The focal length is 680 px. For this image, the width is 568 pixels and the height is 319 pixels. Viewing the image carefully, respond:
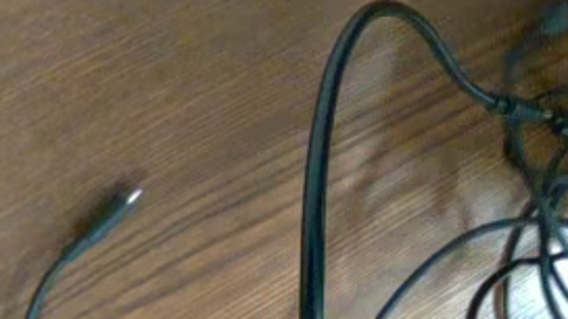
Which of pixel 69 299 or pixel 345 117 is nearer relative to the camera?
pixel 69 299

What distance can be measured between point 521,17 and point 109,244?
0.226 m

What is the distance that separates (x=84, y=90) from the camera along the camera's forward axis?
0.963 feet

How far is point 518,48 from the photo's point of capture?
33.7cm

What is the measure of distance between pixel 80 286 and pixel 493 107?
8.29 inches

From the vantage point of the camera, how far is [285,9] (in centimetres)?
31.3

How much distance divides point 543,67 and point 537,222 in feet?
0.258

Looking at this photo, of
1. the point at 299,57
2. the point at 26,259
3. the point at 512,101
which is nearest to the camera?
the point at 26,259

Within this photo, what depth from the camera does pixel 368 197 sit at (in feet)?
1.044

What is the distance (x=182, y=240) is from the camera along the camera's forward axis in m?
0.300

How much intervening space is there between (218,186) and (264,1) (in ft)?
0.283

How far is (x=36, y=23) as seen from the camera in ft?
0.954

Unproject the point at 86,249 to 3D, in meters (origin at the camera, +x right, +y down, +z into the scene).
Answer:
(-0.083, 0.038, 0.291)

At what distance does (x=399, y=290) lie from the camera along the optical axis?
32.0 cm

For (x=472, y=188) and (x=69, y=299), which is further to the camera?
(x=472, y=188)

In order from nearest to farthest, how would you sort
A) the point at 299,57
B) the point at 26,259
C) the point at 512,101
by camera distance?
the point at 26,259, the point at 299,57, the point at 512,101

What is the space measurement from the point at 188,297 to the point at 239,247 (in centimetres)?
3.1

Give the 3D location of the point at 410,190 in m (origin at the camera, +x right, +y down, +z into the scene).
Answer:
(0.061, 0.015, 0.323)

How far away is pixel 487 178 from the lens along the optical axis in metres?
0.332

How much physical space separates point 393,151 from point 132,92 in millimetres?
122

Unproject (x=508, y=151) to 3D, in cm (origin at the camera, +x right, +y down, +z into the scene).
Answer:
(11.3, -0.4, 33.4)

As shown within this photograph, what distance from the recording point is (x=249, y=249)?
12.03 inches

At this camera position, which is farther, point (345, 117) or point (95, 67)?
point (345, 117)
